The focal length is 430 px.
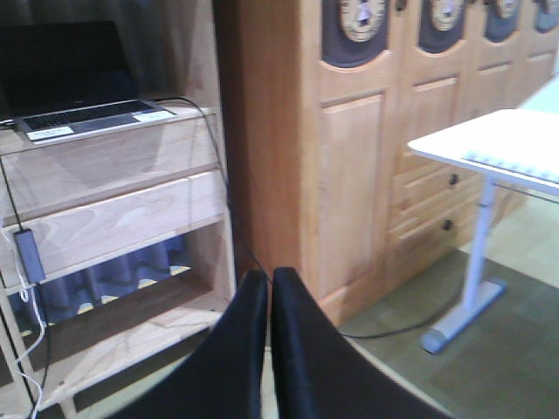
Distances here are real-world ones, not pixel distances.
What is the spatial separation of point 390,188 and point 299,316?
1.23 metres

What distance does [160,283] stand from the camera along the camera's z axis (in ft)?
5.03

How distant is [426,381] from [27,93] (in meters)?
1.25

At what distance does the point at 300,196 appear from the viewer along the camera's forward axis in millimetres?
1163

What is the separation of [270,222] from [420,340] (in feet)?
1.88

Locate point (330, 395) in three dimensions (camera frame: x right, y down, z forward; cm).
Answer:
(0.9, 2.9, 6.3)

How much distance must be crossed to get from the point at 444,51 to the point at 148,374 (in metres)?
1.27

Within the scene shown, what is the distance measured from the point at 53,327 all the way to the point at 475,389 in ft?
4.02

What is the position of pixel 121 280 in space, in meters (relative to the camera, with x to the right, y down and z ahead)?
(-0.521, 0.314, 1.542)

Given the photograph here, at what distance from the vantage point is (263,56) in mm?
1106

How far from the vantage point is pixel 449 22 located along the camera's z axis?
1193 millimetres

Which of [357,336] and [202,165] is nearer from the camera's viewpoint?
[202,165]

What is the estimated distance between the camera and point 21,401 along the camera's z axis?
1082 millimetres

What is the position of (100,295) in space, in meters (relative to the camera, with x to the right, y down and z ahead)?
(-0.577, 0.353, 1.488)

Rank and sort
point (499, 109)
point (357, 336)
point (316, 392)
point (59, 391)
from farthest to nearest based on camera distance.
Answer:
point (499, 109) > point (357, 336) > point (59, 391) > point (316, 392)

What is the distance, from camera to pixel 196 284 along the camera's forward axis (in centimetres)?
152.0

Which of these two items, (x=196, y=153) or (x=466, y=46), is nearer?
(x=196, y=153)

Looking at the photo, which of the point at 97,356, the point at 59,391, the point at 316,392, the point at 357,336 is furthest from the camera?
the point at 357,336

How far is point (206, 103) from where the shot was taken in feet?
3.76

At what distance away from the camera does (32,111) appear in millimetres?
1029

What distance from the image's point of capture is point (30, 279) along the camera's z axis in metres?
0.94

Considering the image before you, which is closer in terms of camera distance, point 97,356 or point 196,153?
point 196,153

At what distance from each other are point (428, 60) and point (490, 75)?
15.10 inches
